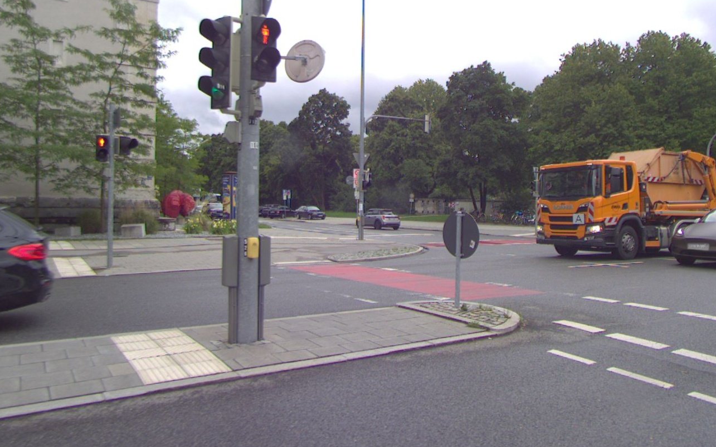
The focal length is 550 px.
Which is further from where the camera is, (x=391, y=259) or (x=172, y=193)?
(x=172, y=193)

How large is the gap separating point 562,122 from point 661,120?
272 inches

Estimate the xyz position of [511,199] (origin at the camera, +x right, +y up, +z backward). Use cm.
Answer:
(1349, 209, -4809)

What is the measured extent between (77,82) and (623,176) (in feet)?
71.0

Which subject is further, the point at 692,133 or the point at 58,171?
the point at 692,133

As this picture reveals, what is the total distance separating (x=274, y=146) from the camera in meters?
76.8

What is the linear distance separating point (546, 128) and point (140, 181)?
32880 mm

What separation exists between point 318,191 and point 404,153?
18.6 meters

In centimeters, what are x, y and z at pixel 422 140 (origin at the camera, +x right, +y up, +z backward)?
(751, 942, -6404)

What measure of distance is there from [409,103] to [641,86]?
96.0 ft

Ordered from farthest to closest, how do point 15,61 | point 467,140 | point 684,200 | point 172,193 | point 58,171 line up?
point 467,140, point 172,193, point 58,171, point 15,61, point 684,200

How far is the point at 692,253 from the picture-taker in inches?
589

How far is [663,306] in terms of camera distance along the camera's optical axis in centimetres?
759

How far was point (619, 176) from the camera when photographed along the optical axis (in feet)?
52.1

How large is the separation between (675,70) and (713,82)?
403 cm

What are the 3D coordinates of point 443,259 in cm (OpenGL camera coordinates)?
(231, -93, -1493)

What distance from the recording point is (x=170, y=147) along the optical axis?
112ft

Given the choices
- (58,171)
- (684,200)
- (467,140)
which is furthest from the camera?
(467,140)

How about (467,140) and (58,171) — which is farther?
(467,140)

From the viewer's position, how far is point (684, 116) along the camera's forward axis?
40960 mm

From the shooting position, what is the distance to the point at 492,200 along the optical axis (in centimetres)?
5561

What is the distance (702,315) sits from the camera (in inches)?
281

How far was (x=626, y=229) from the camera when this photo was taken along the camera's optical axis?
53.8ft
